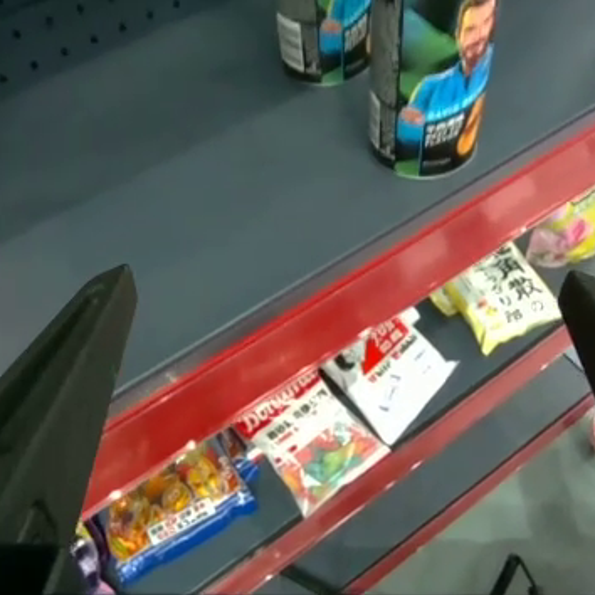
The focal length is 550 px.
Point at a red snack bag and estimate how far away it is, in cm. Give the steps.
Pixel: (320, 447)
Opposite edges: (274, 467), (345, 410)
Span in pixels = √((345 − 274)² + (467 − 410)²) = 91 px
Real span ≈ 10.7 cm
Distance from the camera = focal length × real span ÷ span in pixels = 550 × 10.7 ÷ 91 = 64.7 cm
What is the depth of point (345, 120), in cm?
36.5
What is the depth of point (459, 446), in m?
1.067
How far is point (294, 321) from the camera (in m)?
0.294
